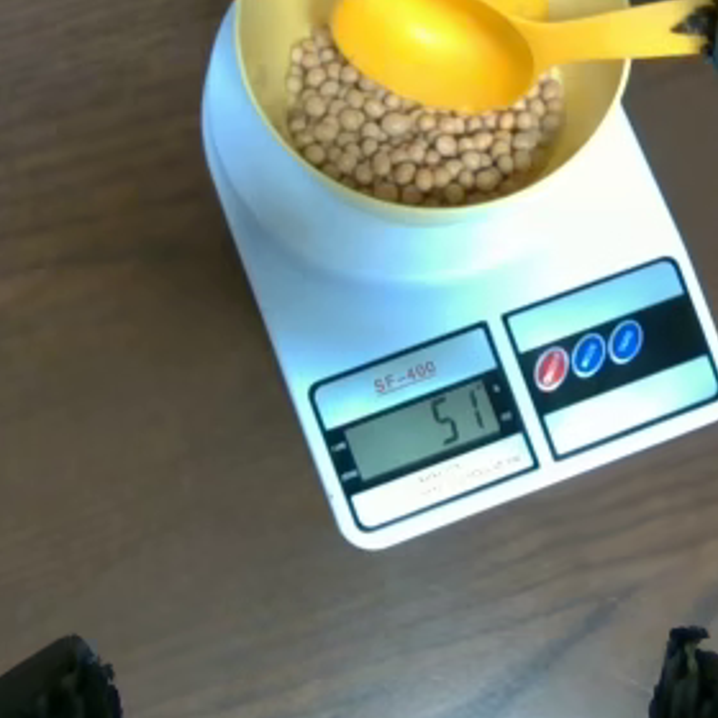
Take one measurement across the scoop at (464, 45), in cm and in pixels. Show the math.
Actual size: about 10.7 cm
Endpoints: (336, 39), (681, 56)
Size in pixels = sqrt((681 - 336)^2 + (56 - 39)^2) = 345 px
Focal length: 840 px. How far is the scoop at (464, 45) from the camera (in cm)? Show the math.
Depth = focal length * actual size / size in pixels = 840 * 10.7 / 345 = 26.1 cm
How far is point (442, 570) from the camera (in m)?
0.302
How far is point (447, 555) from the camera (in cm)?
30.3
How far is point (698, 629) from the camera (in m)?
0.299
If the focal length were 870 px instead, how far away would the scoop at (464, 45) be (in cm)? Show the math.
Depth = focal length * actual size / size in pixels = 870 * 10.7 / 345 = 27.0 cm
